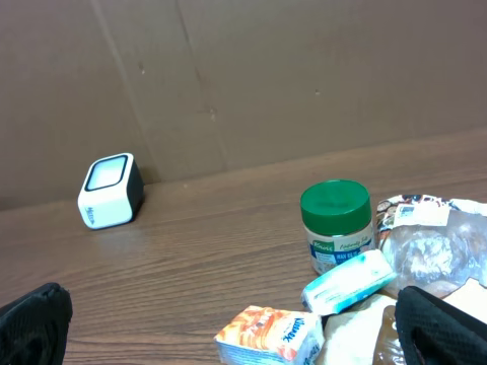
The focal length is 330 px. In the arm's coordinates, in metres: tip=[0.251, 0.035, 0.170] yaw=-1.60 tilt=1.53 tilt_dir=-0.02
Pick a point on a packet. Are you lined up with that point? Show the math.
Packet: pixel (270, 336)
Going straight down, the gripper lands: below the image
Gap right in the image ≈ -0.014 m
Gap up in the image ≈ 0.096 m
Image right, in the arm's axes = (cos(yaw), sin(yaw)) = (cos(-1.60), sin(-1.60)) = (-0.029, -1.000)
Image up, in the arm's axes = (-sin(yaw), cos(yaw)) = (1.000, -0.029)
Move = gap right × image right + gap up × image up = -0.014 × (-0.029, -1.000) + 0.096 × (1.000, -0.029) = (0.096, 0.011) m
New position = tip + move = (0.251, 0.035) + (0.096, 0.011) = (0.347, 0.046) m
Distance to move = √(0.096² + 0.011²) = 0.097 m
Lined up (within 0.02 m)? 0.097 ≥ 0.02, so no
